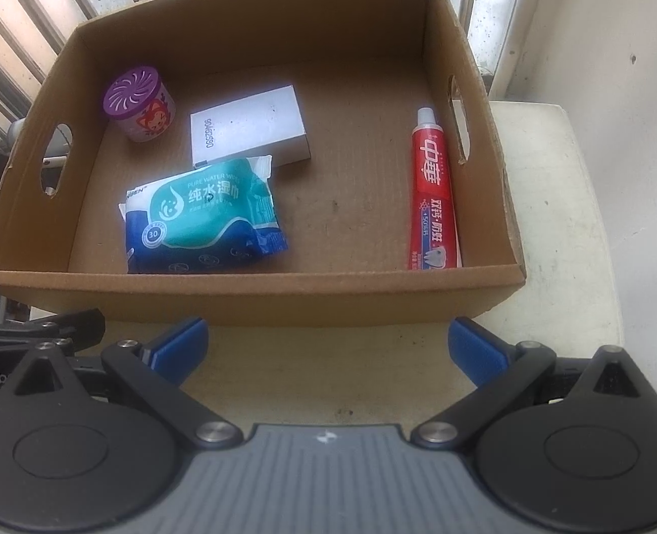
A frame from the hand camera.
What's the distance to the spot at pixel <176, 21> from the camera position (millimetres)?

323 millimetres

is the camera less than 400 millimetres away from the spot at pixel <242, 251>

Yes

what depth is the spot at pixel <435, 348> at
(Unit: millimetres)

278 millimetres

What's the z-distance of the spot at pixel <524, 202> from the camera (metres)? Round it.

0.30 metres

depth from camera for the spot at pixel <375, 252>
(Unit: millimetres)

299 millimetres

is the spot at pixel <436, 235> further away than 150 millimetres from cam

Yes

